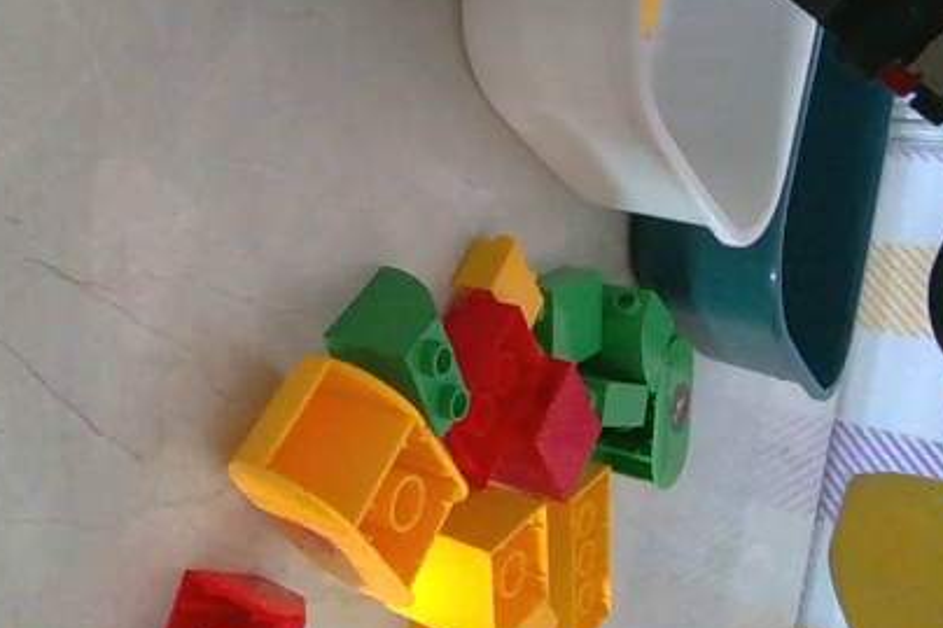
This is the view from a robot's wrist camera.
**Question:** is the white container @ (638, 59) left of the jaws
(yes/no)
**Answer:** no

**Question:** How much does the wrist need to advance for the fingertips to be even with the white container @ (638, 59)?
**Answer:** approximately 6.3 inches

